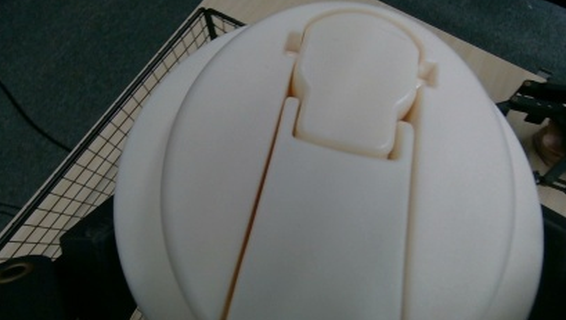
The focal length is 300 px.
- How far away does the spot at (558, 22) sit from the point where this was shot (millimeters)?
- 1235mm
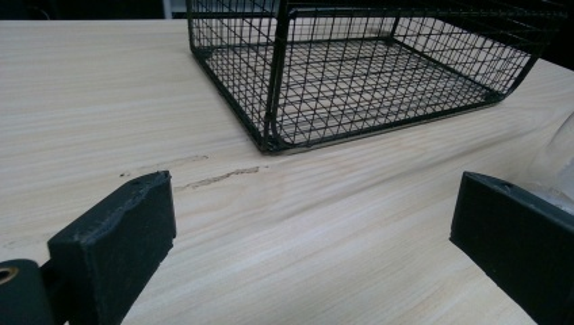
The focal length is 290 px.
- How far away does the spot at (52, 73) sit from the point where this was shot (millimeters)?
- 283mm
